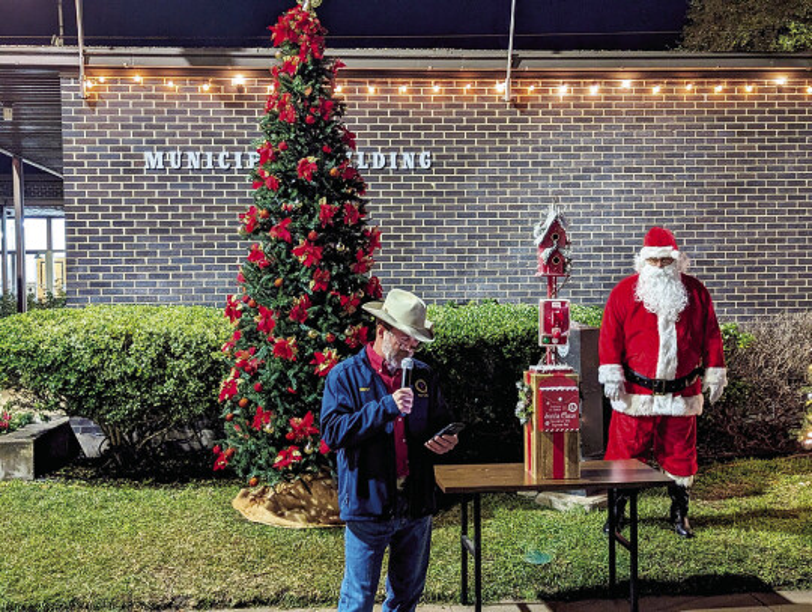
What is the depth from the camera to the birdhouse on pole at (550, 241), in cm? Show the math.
Edge pixels: (553, 204), (553, 276)
True size parallel to the image plane ≈ 39.8 cm
Apparent size = 276 - 204 = 72 px
Focal length ≈ 810 px
Distance from the camera = focal length × true size / apparent size = 810 × 39.8 / 72 = 447.7 cm
